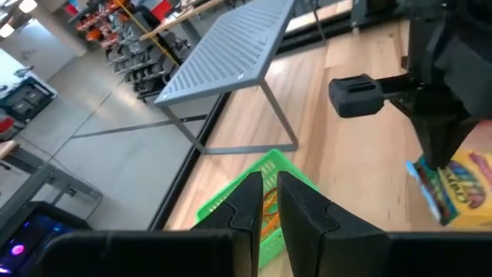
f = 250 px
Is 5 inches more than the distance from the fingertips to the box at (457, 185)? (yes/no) no
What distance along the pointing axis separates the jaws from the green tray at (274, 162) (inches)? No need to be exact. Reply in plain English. Projected onto the approach axis, the distance from the fingertips to the green tray at (274, 162) comes to 9 inches.
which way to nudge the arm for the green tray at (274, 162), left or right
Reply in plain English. For alignment with the green tray at (274, 162), the direction of travel is right.
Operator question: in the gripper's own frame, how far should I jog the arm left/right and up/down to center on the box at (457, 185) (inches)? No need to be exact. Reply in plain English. The in-plane displacement from the gripper axis to the box at (457, 185) amounts to 7 inches right and 2 inches down.
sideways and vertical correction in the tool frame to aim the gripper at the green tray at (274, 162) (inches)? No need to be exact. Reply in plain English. Aligning the claw with the green tray at (274, 162) in the tool frame takes 1 inch to the right and 4 inches down.
